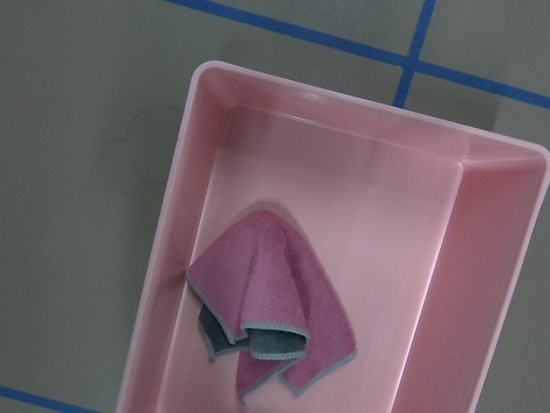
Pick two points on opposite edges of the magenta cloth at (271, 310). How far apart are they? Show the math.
True span ≈ 16.8 cm
Edge pixels: (234, 225), (306, 388)
Span in pixels = sqrt((306 - 234)^2 + (388 - 225)^2) = 178 px
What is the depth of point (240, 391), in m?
0.367
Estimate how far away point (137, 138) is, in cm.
36.0
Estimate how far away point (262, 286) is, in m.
0.311
